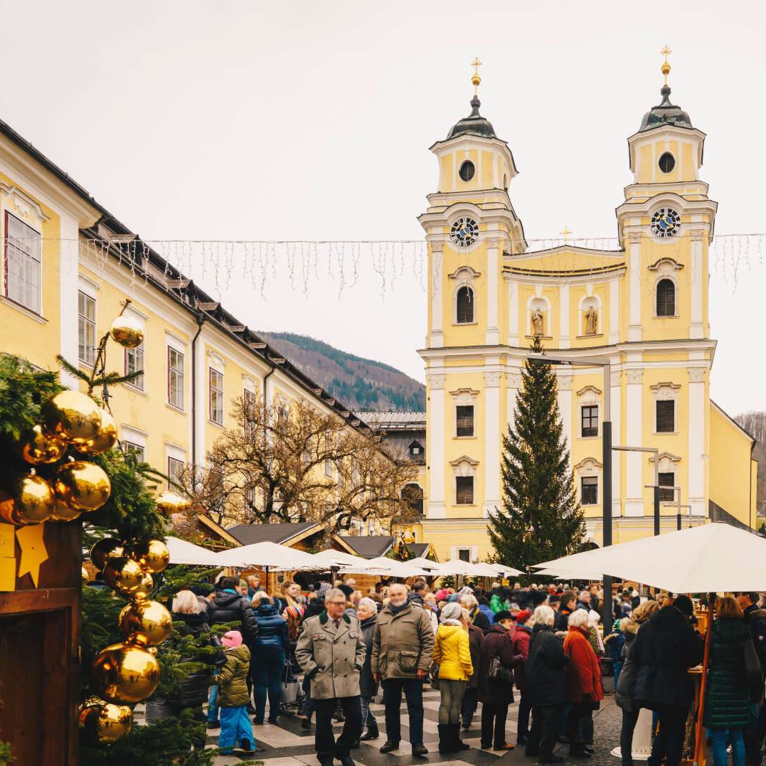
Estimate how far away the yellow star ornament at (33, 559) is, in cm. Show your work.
Edges: (32, 524), (35, 587)
True size ~ 24.3 cm
Size in pixels = sqrt((35 - 32)**2 + (587 - 524)**2) = 63 px
Focal length ~ 990 px
Depth = focal length * true size / size in pixels = 990 * 24.3 / 63 = 381.9 cm
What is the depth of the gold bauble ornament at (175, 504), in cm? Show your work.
Edges: (155, 502), (190, 502)
True size ~ 16.4 cm
Size in pixels = 190 - 155 = 35 px
Depth = focal length * true size / size in pixels = 990 * 16.4 / 35 = 463.9 cm
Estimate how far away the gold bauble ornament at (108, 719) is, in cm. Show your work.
Edges: (78, 720), (132, 720)
True size ~ 23.5 cm
Size in pixels = 132 - 78 = 54 px
Depth = focal length * true size / size in pixels = 990 * 23.5 / 54 = 430.8 cm
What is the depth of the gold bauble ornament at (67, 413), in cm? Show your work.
Edges: (41, 412), (100, 412)
True size ~ 21.8 cm
Size in pixels = 100 - 41 = 59 px
Depth = focal length * true size / size in pixels = 990 * 21.8 / 59 = 365.8 cm
